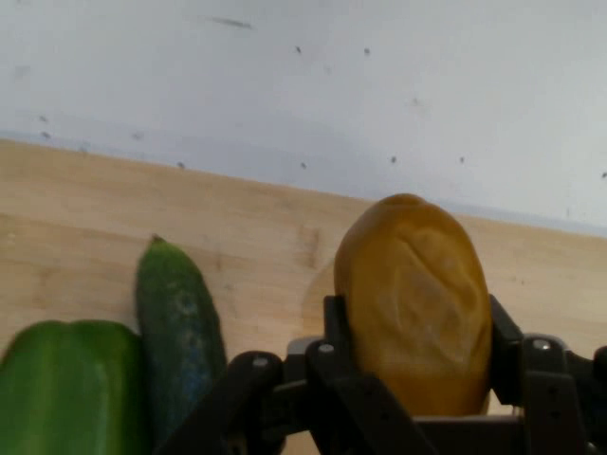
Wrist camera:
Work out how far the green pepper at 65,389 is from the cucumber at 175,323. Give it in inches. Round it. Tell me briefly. Estimated: 2 in.
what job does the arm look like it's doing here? picking and placing produce items
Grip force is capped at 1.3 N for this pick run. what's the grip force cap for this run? 1.3 N
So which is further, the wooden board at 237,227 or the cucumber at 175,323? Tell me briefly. It's the wooden board.
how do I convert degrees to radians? Multiply the degrees by pi and divide by 180.
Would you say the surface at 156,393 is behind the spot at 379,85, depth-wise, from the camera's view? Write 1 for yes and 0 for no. 0
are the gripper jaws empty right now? no
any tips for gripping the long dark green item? grip across its middle, gently
